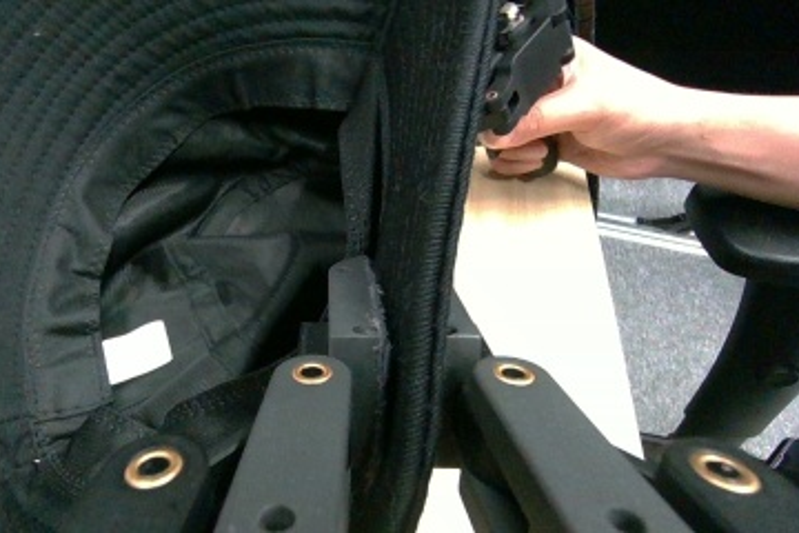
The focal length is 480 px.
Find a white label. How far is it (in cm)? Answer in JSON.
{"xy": [136, 352], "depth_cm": 22.6}
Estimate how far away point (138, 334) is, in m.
0.23
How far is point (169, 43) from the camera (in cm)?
21.8
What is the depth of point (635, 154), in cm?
28.2
